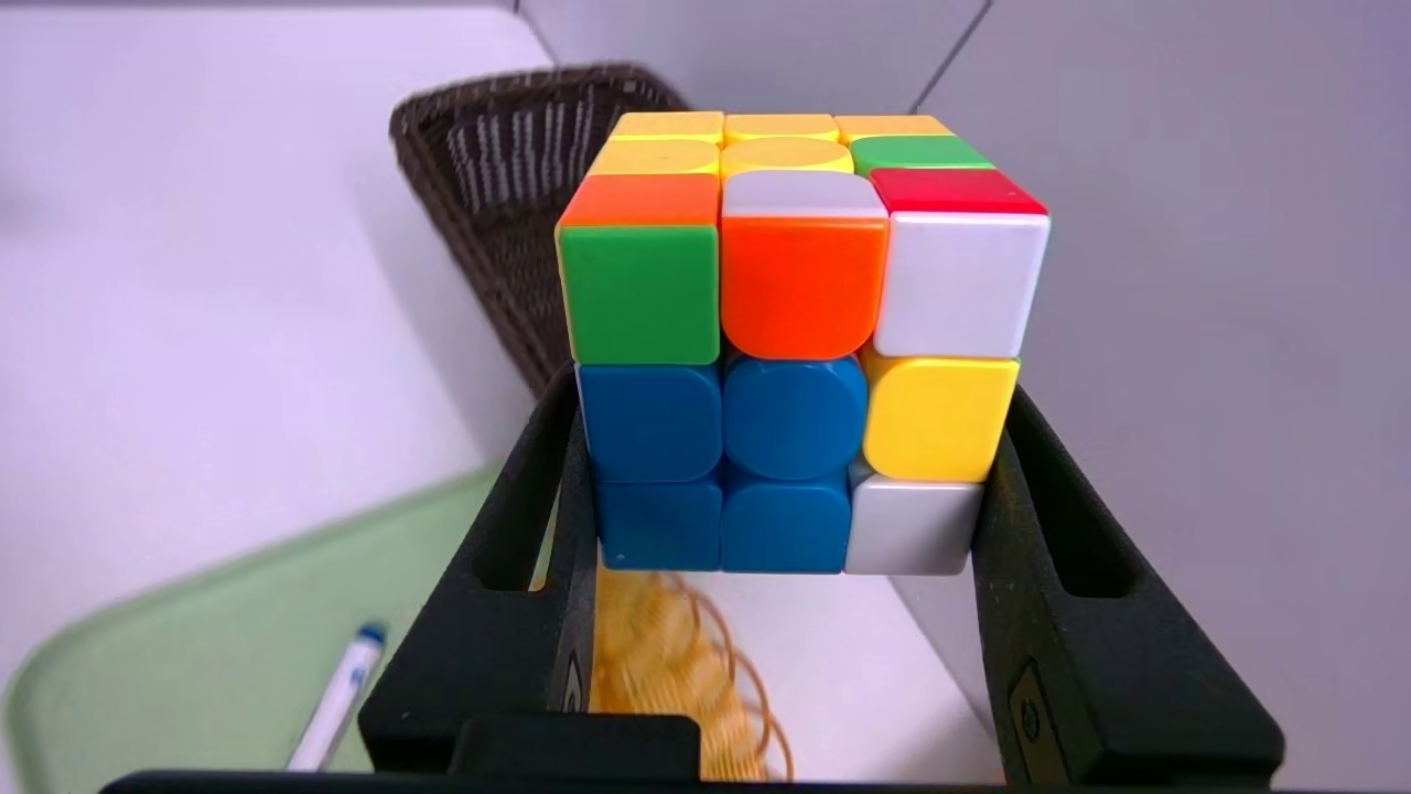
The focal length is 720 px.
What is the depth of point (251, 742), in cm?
31.8
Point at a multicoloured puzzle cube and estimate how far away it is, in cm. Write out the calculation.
Position in the image: (800, 251)
Endpoints: (571, 338), (1018, 347)
Apparent size = sqrt((1018 - 571)^2 + (347 - 338)^2) = 447 px
Real size: about 6.0 cm
Depth = focal length * real size / apparent size = 720 * 6.0 / 447 = 9.7 cm
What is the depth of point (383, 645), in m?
0.354
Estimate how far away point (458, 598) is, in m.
0.079
